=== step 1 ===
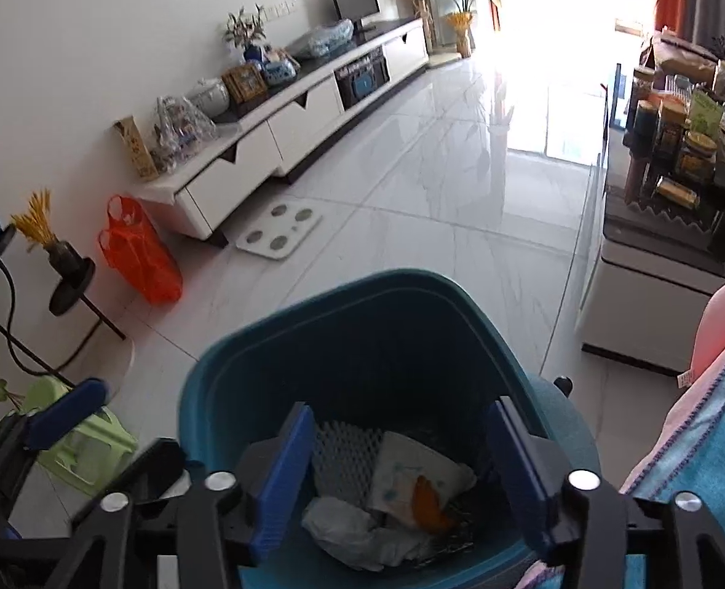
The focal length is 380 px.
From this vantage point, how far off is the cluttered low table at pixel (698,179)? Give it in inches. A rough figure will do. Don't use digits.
twenty-three inches
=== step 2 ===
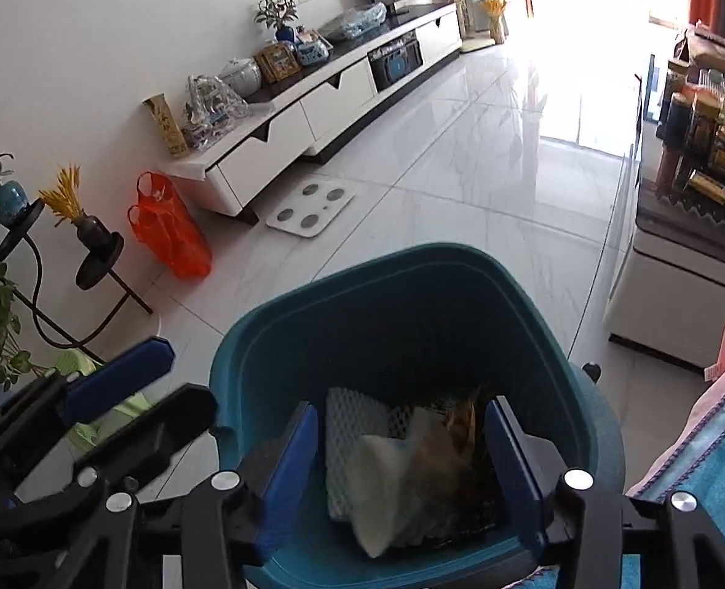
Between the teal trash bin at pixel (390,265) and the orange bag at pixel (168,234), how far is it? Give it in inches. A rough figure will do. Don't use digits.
forty-eight inches
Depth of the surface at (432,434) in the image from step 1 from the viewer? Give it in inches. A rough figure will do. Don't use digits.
thirteen inches
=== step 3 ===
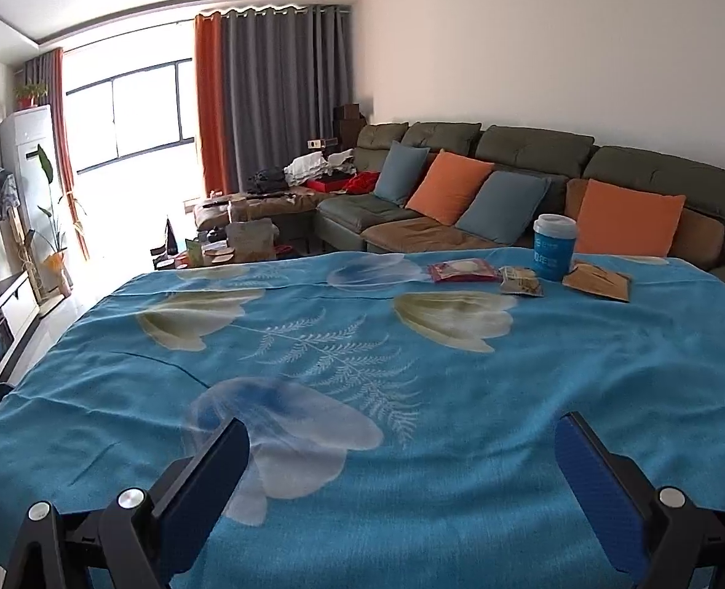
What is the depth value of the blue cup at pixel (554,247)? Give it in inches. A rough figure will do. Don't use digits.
seventeen inches
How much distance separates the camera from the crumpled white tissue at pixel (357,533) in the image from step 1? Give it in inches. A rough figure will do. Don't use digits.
ten inches
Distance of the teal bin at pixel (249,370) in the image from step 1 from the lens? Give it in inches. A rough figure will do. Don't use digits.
ten inches
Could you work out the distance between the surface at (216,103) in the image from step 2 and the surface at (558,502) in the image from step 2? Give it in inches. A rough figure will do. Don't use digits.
sixty-five inches
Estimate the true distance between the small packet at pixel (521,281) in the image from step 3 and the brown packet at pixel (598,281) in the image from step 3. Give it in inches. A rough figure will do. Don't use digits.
four inches
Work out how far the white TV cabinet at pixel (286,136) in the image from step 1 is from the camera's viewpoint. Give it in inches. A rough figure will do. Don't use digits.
sixty-three inches
